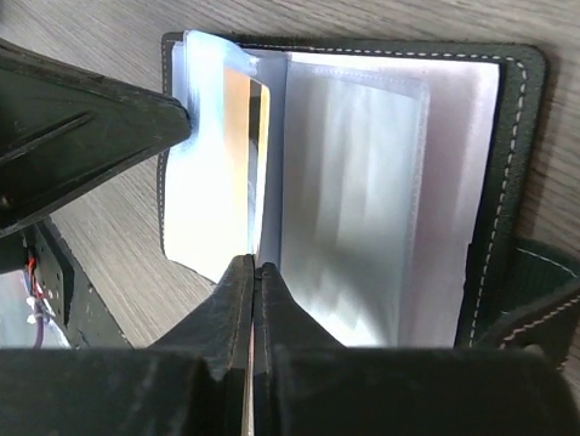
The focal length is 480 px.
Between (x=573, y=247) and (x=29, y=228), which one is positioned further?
(x=29, y=228)

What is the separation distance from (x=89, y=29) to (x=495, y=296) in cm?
25.5

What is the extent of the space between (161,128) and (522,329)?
0.135 metres

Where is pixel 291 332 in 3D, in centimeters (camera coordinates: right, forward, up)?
(0.0, 8.9, -2.1)

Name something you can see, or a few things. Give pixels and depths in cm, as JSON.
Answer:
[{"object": "orange card", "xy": [244, 154], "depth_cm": 16.2}]

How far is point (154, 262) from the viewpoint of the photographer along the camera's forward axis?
258mm

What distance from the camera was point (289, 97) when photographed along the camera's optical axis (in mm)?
152

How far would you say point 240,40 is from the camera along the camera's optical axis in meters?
0.168

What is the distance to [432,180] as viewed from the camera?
0.121 meters

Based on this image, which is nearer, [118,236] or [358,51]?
[358,51]

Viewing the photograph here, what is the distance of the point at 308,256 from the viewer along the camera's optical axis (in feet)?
0.532

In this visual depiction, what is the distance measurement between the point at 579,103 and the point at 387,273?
0.064 metres

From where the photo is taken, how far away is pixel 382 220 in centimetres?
13.6

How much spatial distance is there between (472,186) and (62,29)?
28.5cm

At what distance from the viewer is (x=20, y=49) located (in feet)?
0.545

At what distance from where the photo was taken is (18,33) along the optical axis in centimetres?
36.6

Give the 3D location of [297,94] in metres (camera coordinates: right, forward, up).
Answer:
(0.002, 0.149, 0.039)

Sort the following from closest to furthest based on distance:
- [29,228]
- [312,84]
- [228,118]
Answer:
[312,84] → [228,118] → [29,228]
